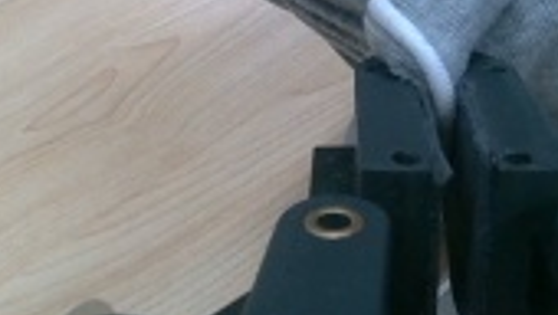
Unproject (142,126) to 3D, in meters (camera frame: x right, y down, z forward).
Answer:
(-0.045, -0.011, 0.249)

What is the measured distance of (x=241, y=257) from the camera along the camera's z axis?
0.219 m

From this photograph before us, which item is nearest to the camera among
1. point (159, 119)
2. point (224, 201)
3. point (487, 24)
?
point (487, 24)

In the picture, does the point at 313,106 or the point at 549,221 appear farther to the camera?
the point at 313,106

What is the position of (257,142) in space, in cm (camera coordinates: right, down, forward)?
(-0.7, -0.6, 24.1)

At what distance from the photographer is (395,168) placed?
0.079 metres

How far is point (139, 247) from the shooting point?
0.224 meters

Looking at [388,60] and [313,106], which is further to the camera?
[313,106]

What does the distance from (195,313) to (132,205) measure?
4.2 cm

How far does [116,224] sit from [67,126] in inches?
1.74

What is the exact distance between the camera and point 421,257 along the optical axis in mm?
81

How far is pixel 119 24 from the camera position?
0.277m

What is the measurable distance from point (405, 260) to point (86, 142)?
0.604 feet

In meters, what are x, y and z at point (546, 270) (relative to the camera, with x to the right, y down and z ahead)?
(0.029, 0.012, 0.076)

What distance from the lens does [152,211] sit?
9.06 inches

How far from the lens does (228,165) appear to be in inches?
9.35

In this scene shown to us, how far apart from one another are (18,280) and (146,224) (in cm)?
3.8

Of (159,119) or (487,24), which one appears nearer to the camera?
(487,24)

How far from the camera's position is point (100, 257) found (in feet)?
0.733

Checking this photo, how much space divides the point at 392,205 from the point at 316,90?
174mm

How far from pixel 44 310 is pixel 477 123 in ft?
0.537

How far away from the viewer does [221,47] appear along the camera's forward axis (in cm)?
26.6

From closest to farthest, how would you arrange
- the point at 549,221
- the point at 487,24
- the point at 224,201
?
the point at 549,221 → the point at 487,24 → the point at 224,201
